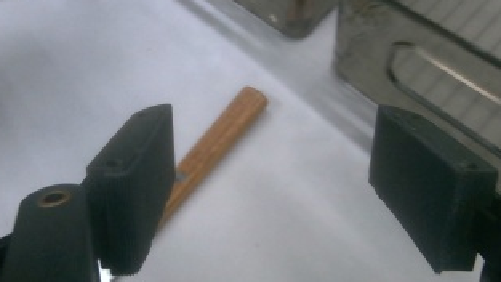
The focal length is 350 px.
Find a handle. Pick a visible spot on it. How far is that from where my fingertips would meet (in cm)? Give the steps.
Where the fingertips would meet: pixel (268, 124), depth ≈ 11.2 cm
Handle: pixel (218, 135), depth ≈ 18.4 cm
Ahead = object depth - fingertip depth = 18.4 - 11.2 = 7.2 cm
Right of the fingertips ≈ -2.1 cm
Down from the fingertips ≈ 1.0 cm
Straight-line distance = √(ahead² + right² + down²) = √(7.2² + (-2.1)² + 1.0²) = 7.6 cm
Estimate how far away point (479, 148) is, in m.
0.144
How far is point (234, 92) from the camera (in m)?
0.208
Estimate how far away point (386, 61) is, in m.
0.153
